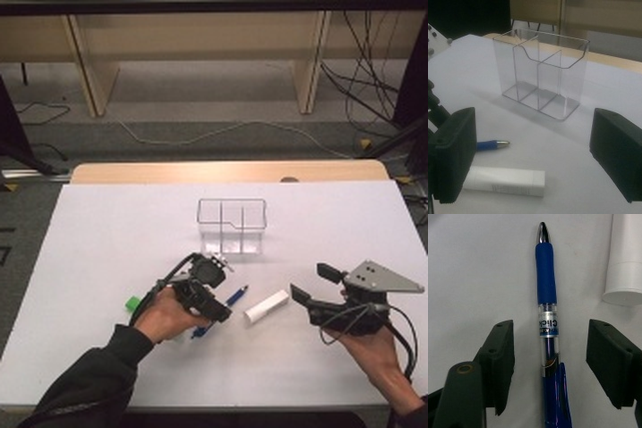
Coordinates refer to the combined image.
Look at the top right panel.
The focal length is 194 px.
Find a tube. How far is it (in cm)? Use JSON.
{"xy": [506, 181], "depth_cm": 19.2}
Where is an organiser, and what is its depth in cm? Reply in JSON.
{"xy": [541, 70], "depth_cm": 25.3}
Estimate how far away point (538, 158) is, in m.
0.236
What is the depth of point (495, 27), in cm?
127.6
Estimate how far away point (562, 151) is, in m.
0.242
